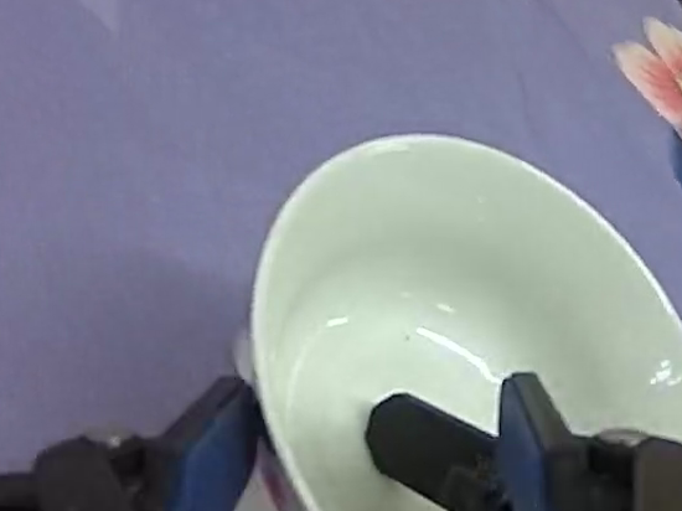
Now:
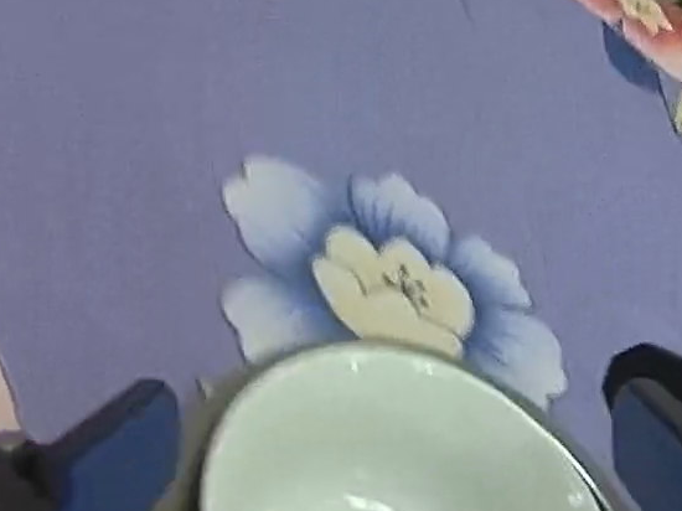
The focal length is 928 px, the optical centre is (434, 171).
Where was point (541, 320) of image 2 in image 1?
hidden
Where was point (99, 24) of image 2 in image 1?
[115, 123]
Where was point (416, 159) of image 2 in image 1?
hidden
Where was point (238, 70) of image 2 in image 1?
[269, 187]
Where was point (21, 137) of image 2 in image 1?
[10, 271]
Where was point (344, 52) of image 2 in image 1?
hidden
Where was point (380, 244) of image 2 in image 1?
hidden
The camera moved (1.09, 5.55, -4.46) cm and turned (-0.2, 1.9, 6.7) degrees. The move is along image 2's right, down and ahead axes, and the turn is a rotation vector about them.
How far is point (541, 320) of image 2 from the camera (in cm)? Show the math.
Same point in image 1: hidden, so can't triangulate
Depth ~ 37.2 cm
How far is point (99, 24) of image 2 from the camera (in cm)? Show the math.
Same point in image 1: (115, 123)
Lens distortion: too large to triangulate
Depth ~ 35.5 cm
